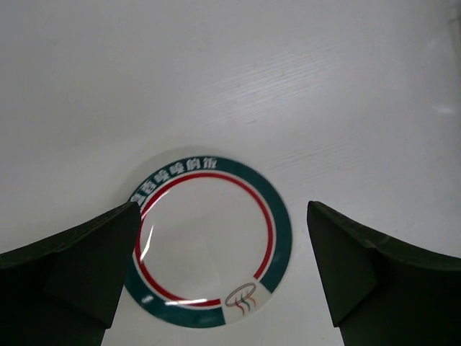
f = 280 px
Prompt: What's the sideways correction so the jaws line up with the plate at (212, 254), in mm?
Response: left: 18 mm

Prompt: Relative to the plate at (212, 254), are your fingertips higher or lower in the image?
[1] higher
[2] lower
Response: [1]

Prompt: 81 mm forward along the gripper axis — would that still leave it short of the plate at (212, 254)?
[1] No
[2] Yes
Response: [1]

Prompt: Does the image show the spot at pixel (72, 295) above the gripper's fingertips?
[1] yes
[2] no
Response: [2]

